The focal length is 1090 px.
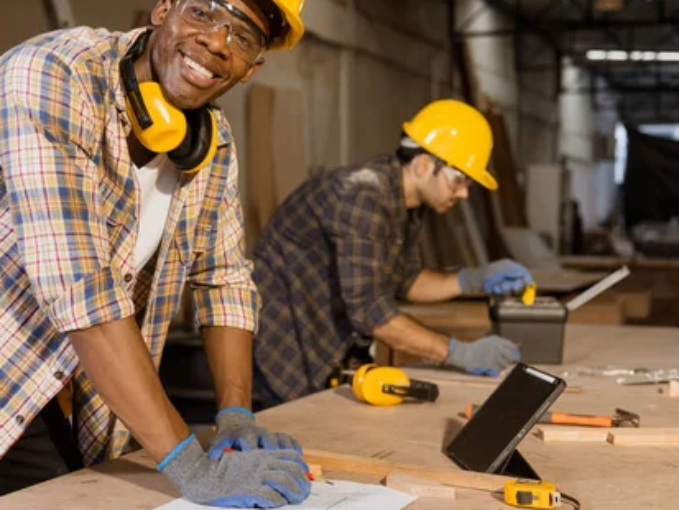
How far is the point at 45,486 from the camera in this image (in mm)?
1781

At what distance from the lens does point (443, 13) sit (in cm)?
1315

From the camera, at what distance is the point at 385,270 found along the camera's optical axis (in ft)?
12.0

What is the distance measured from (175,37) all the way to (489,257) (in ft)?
35.1

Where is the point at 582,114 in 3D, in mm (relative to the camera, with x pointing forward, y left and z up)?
(23788, -5268, 3052)

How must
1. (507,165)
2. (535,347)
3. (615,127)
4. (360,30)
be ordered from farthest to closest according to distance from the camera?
(615,127) → (507,165) → (360,30) → (535,347)

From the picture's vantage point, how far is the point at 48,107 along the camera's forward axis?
5.51ft

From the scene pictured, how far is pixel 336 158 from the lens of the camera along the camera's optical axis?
974 cm

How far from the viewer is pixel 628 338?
13.3 ft

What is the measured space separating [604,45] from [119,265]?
61.9 feet

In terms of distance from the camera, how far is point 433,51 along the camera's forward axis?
12.8 meters

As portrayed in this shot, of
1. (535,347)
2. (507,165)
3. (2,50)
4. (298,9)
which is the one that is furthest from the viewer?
(507,165)

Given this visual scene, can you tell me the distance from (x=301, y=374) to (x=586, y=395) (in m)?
1.07

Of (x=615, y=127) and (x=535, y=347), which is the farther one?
(x=615, y=127)

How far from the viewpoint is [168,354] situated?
646cm

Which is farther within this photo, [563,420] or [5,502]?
[563,420]

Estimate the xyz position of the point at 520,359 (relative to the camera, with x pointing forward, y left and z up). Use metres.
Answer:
(3.34, -0.55, -0.32)

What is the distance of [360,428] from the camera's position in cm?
237

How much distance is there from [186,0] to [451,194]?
1.87 metres

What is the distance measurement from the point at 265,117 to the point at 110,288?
6389 mm

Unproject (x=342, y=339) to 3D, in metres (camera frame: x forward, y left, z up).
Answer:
(3.59, -0.01, -0.28)

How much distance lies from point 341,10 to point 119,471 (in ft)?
27.2

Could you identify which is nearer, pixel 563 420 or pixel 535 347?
pixel 563 420
